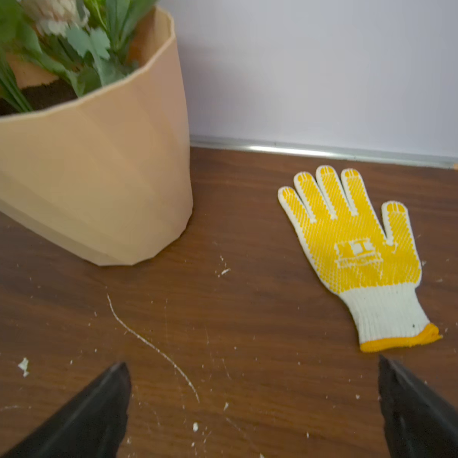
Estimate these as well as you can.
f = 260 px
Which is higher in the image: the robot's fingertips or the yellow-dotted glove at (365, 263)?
The yellow-dotted glove at (365, 263) is higher in the image.

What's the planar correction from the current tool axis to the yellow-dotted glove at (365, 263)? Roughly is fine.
The alignment correction needed for the yellow-dotted glove at (365, 263) in the end effector's frame is 13cm right and 7cm down.

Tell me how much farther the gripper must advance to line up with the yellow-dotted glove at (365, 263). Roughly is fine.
The along-axis distance from the fingertips to the yellow-dotted glove at (365, 263) works out to 17cm.

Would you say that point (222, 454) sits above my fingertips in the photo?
No.

